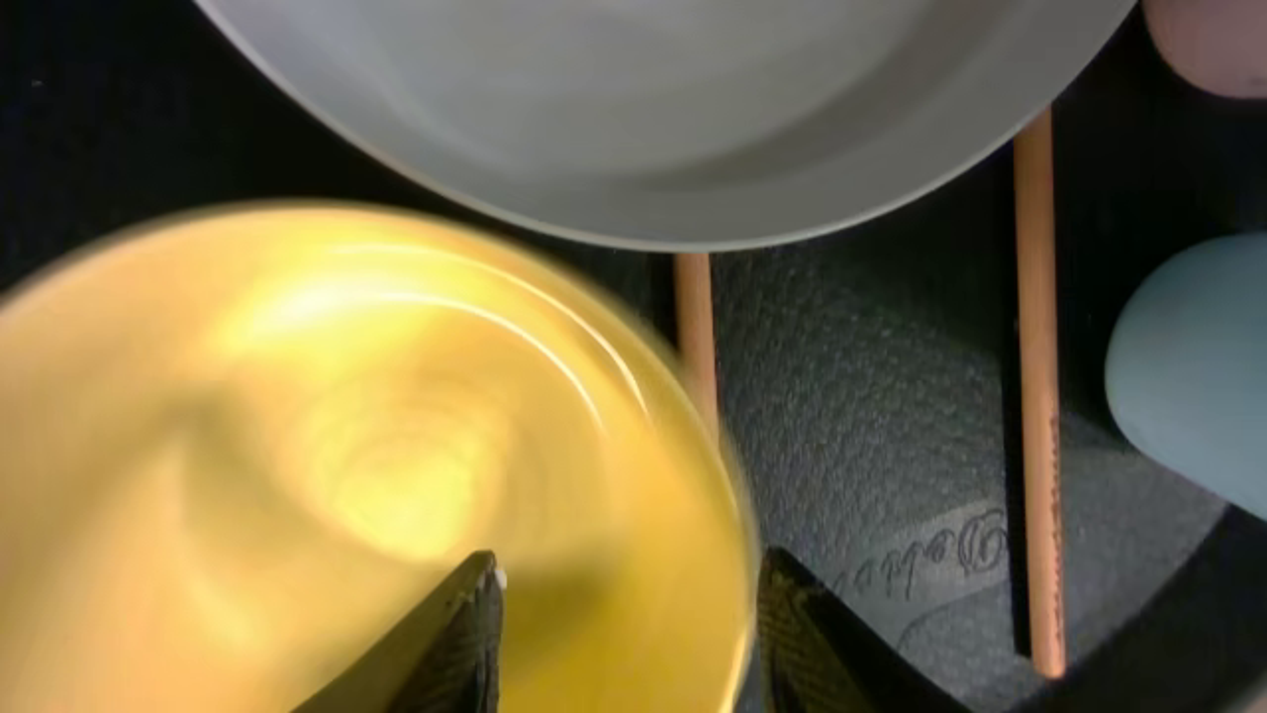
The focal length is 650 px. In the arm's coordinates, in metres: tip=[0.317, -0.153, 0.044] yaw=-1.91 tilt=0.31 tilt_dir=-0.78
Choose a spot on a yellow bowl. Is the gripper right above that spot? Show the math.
Yellow bowl: at (327, 399)
Going straight down, the gripper lands at: (602, 481)
Error right in the image ≈ -0.053 m
Error up in the image ≈ 0.019 m
Image right, in the arm's axes = (cos(yaw), sin(yaw)) = (cos(-1.91), sin(-1.91)) = (-0.333, -0.943)
Image up, in the arm's axes = (-sin(yaw), cos(yaw)) = (0.943, -0.333)
Move = error right × image right + error up × image up = -0.053 × (-0.333, -0.943) + 0.019 × (0.943, -0.333) = (0.036, 0.044) m
Target = tip + move = (0.317, -0.153) + (0.036, 0.044) = (0.353, -0.109) m
Length of the move = √(0.036² + 0.044²) = 0.057 m
Lined up (within 0.02 m)? 0.057 ≥ 0.02, so no
